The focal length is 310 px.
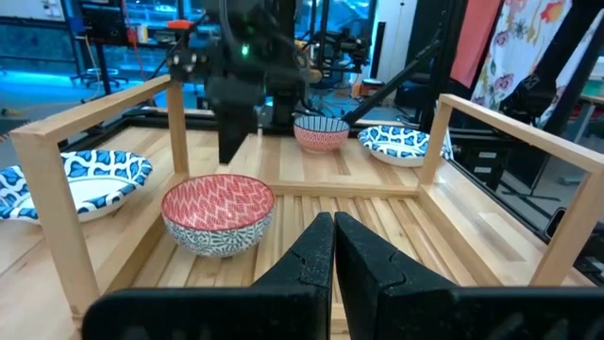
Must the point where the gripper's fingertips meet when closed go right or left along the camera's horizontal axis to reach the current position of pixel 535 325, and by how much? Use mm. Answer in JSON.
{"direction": "right", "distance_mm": 17}

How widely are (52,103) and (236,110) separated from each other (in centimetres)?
442.9

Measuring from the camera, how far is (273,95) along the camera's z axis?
2.352 ft

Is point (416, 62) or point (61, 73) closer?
point (416, 62)

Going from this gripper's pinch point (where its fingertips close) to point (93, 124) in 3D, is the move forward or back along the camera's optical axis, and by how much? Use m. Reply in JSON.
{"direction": "forward", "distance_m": 0.118}

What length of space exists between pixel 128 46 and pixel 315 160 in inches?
177.45

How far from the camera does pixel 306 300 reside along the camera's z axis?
3.5 cm

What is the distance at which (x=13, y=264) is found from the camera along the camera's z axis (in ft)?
1.005

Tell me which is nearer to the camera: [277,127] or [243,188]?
[243,188]

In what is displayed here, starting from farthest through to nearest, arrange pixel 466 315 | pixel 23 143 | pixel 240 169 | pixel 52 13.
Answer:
pixel 52 13
pixel 240 169
pixel 23 143
pixel 466 315

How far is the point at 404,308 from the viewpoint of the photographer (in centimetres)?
4.9

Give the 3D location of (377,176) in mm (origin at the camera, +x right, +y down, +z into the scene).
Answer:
(134, 6, 560)

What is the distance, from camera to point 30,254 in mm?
320

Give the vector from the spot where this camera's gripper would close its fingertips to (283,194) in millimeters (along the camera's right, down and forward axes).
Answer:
(-43, 14, 367)

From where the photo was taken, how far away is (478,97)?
3.272 meters

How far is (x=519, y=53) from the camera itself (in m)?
2.750

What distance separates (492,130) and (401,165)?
1.369 ft

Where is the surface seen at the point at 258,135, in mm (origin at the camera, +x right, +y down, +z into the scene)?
(-111, -89, 728)

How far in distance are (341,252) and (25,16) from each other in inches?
232.55

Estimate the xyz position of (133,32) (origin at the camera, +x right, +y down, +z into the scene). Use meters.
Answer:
(-2.279, -1.867, 4.021)

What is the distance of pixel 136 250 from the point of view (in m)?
0.306

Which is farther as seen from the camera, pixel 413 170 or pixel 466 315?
pixel 413 170

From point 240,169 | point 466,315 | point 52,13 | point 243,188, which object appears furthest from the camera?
point 52,13

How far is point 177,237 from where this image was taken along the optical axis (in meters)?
0.309

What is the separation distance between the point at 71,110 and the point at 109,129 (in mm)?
491

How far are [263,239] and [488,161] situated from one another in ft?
2.298

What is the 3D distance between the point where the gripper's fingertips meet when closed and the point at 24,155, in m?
0.202
